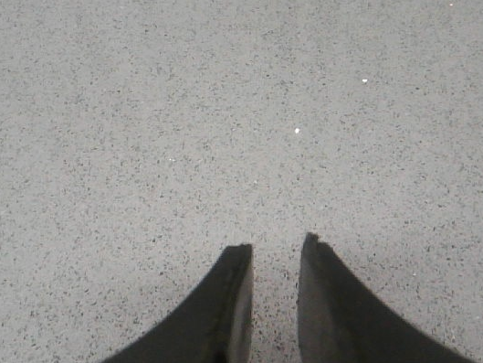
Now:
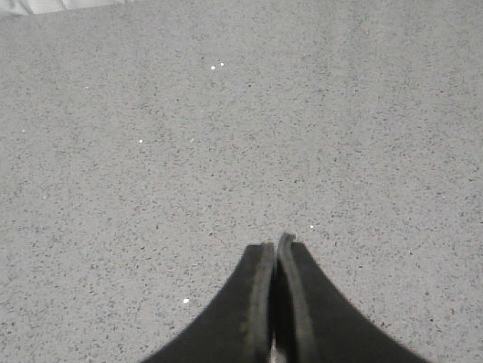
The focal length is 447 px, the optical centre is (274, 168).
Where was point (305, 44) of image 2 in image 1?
[266, 15]
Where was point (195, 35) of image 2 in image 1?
out of view
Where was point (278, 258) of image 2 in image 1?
on the gripper
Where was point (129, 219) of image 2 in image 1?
[69, 254]
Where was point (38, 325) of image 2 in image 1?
out of view
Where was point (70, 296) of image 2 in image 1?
[11, 351]
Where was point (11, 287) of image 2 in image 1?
out of view
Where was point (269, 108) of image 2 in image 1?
[225, 105]
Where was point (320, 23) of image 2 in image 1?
out of view
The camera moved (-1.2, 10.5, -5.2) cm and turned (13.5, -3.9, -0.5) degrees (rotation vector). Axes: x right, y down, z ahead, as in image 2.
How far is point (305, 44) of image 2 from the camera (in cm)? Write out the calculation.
Match in image 1: (266, 15)
Lens distortion: small
Corrected for the turn = (266, 15) rotated by (-13.5, 3.9, 0.5) degrees = (297, 126)
Disparity in y = 126 - 44 = 82 px
Pixels from centre = 126 - 168 = -42 px
Depth = (focal length · move down - pixels from centre · move ahead) / disparity = (447 · 10.5 - (-42) · (-5.2)) / 82 = (4693.5 - 218.4) / 82 = 4475.1 / 82 = 54.6 cm
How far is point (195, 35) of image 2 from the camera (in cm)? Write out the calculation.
Match in image 1: out of view, so can't triangulate
Depth by eye ≈ 58.2 cm
